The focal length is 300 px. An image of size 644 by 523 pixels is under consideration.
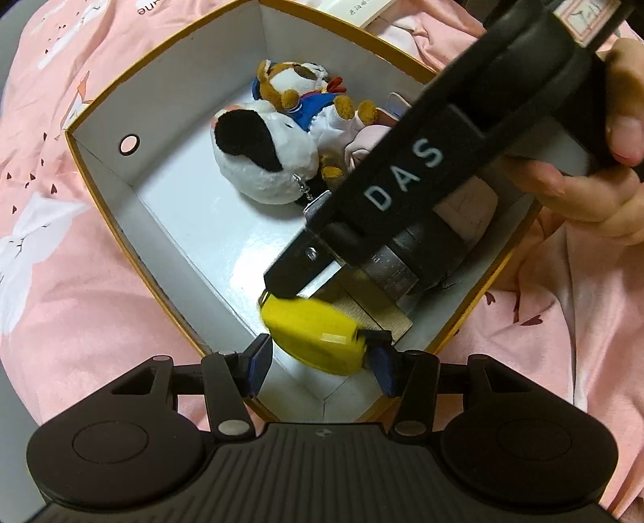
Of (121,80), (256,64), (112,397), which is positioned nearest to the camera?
(112,397)

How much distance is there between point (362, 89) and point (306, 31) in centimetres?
6.8

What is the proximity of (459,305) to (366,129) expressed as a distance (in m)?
0.126

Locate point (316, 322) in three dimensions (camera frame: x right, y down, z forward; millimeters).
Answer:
(-3, 23, 129)

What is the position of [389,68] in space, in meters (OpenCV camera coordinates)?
(0.045, -0.135, 0.164)

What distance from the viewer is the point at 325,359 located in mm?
132

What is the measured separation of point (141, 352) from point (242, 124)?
0.507 ft

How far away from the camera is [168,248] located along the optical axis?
212 millimetres

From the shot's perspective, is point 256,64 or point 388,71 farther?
point 256,64

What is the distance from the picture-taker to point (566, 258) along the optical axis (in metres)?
0.148

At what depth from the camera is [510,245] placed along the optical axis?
12.7 centimetres

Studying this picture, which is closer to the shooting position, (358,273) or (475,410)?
(475,410)

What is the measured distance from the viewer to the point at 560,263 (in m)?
0.152

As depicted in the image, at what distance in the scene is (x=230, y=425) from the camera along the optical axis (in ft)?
0.202

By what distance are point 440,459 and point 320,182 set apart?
0.191m

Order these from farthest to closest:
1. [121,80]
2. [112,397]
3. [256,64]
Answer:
[256,64] > [121,80] > [112,397]

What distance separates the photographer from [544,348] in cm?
12.7

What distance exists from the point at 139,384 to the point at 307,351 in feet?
0.252

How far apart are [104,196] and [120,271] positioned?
0.070 meters

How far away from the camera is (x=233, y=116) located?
0.532 feet

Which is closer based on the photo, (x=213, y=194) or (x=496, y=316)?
(x=496, y=316)

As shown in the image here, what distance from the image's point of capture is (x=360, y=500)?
41 millimetres

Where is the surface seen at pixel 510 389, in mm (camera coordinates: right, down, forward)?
(57, 36, 72)
